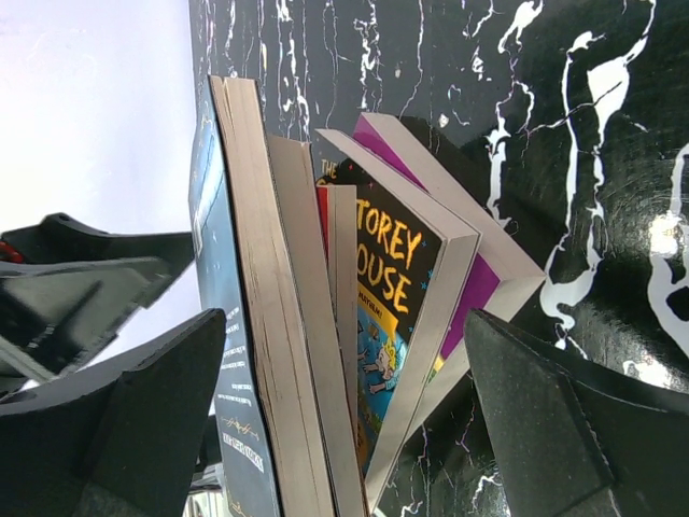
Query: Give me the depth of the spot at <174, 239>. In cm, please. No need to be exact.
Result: about 32 centimeters
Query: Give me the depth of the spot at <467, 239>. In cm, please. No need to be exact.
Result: about 16 centimeters
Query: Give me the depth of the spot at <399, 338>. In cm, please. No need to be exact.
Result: about 18 centimeters
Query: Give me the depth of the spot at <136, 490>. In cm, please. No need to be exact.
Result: about 9 centimeters
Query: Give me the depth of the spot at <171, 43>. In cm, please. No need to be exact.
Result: about 74 centimeters
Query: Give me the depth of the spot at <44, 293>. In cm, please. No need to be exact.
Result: about 22 centimeters
